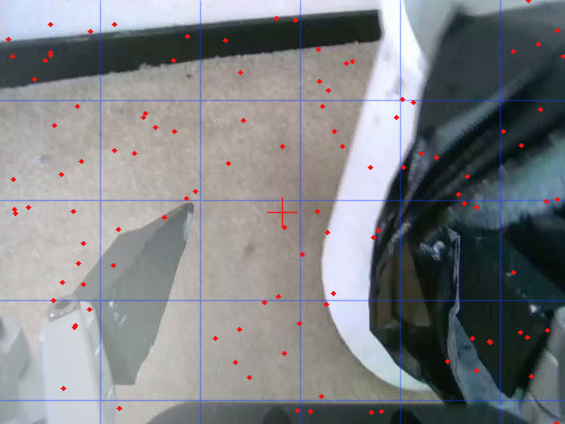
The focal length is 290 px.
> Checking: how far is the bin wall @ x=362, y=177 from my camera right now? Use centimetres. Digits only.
24.2
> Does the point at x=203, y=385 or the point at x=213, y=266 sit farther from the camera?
point at x=213, y=266
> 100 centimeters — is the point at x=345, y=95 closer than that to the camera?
yes
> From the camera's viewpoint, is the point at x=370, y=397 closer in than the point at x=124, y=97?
yes
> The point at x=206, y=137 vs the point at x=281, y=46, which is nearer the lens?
point at x=206, y=137
